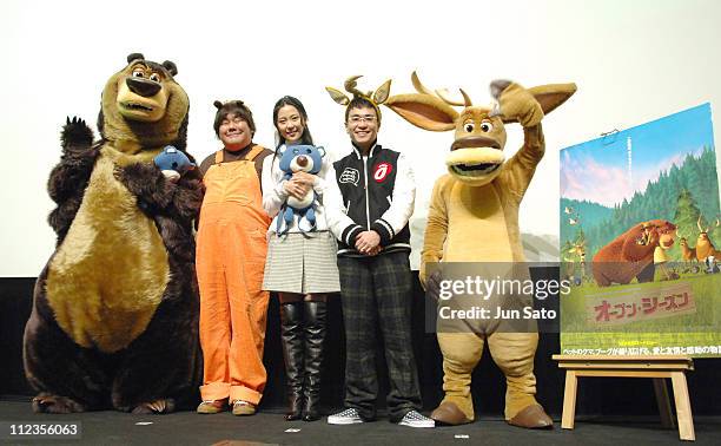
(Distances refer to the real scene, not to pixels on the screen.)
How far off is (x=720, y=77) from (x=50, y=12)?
3314 millimetres

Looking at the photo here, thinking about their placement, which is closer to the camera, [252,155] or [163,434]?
[163,434]

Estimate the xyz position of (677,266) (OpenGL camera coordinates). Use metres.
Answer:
(1.02, -0.14, -2.04)

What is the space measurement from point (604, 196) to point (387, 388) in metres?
1.16

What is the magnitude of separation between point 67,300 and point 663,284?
7.19ft

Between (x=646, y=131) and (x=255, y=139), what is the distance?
1.74 metres

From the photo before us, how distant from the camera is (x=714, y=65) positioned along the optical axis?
268cm

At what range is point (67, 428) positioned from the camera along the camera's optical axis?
2.13 meters

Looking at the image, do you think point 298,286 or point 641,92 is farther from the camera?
point 641,92

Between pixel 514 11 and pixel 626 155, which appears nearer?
pixel 626 155

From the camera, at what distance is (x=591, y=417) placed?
2.43 meters

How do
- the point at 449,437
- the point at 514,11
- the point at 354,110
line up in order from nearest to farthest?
the point at 449,437
the point at 354,110
the point at 514,11

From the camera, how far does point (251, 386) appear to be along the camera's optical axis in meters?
2.46

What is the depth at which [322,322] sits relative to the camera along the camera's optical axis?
7.79ft

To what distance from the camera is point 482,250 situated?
2.26 m

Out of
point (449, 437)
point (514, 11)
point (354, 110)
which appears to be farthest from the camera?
point (514, 11)

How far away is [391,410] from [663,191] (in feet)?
3.91

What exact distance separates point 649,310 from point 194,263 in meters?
1.75

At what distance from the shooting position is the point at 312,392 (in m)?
2.33

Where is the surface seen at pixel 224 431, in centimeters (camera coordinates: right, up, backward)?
(-45, -68, -208)

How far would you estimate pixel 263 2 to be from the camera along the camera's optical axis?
3.19 meters

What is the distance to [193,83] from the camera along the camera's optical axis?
3195 mm

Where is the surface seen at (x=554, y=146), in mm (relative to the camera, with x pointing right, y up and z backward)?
(863, 338, -2814)
